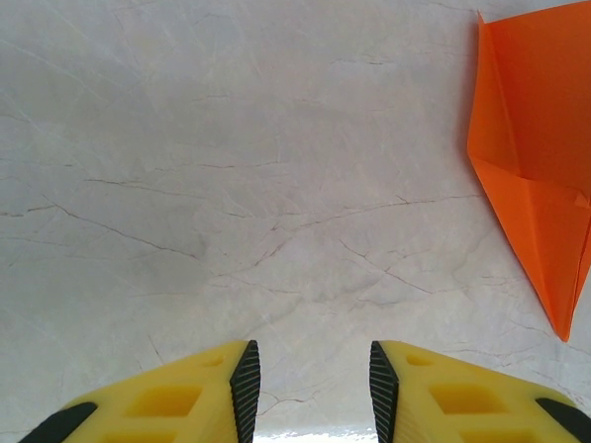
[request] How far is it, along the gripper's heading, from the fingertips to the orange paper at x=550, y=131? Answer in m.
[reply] 0.160 m
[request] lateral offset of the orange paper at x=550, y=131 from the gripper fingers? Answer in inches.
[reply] right by 5.6 in
